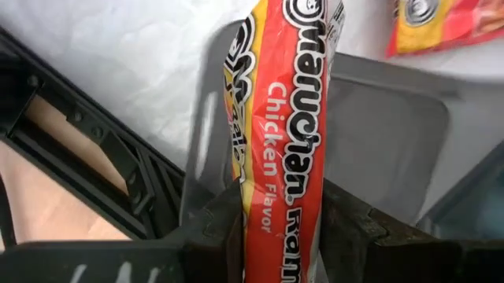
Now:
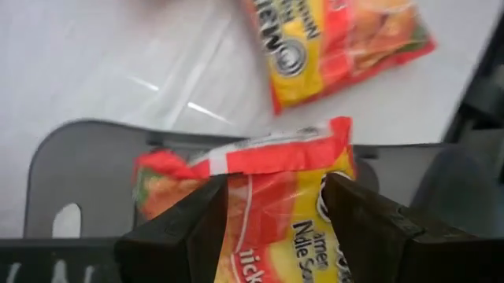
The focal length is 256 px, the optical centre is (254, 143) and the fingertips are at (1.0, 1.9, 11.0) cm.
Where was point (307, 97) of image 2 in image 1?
[420, 49]
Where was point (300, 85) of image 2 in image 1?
[420, 35]
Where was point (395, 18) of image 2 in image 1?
out of view
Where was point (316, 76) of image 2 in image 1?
[437, 30]
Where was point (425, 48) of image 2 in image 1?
out of view
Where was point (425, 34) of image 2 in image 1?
out of view
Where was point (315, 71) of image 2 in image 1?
[438, 25]
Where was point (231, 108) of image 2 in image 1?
[342, 46]
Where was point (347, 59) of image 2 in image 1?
[474, 18]
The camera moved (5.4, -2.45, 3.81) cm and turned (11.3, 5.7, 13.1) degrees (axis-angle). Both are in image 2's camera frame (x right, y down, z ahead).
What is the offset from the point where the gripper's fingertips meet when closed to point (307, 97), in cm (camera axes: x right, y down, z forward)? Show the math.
Match in image 1: (420, 49)
Lens distortion: small
Corrected for the turn = (420, 49) rotated by (-11.3, -5.7, -13.1) degrees = (361, 78)
Shift in x = 361 - 307 = 54 px
Pixels from centre = 361 - 254 = 107 px
Depth = (focal length * move right - pixels from centre * move ahead) / shift = (256 * 5.4 - 107 * 3.81) / 54 = (1382.4 - 407.67) / 54 = 974.73 / 54 = 18.1 cm
Right of the camera = (x - centre x) * depth / focal length = (307 - 254) * 18.1 / 256 = 3.7 cm
Down from the camera = (y - centre y) * depth / focal length = (97 - 143) * 18.1 / 256 = -3.3 cm
From the fingertips = (right, down, depth) - fingertips = (3.7, -3.3, 18.1) - (1.0, 1.9, 11.0) = (2.7, -5.2, 7.1) cm
Between the fingers? no
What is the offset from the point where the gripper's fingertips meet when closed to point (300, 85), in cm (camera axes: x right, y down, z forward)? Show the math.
Match in image 1: (420, 35)
Lens distortion: small
Corrected for the turn = (420, 35) rotated by (-11.3, -5.7, -13.1) degrees = (357, 67)
Shift in x = 357 - 300 = 57 px
Pixels from centre = 357 - 254 = 103 px
Depth = (focal length * move right - pixels from centre * move ahead) / shift = (256 * 5.4 - 103 * 3.81) / 57 = (1382.4 - 392.43) / 57 = 989.97 / 57 = 17.4 cm
Right of the camera = (x - centre x) * depth / focal length = (300 - 254) * 17.4 / 256 = 3.1 cm
Down from the camera = (y - centre y) * depth / focal length = (85 - 143) * 17.4 / 256 = -3.9 cm
From the fingertips = (right, down, depth) - fingertips = (3.1, -3.9, 17.4) - (1.0, 1.9, 11.0) = (2.1, -5.8, 6.4) cm
Between the fingers? no
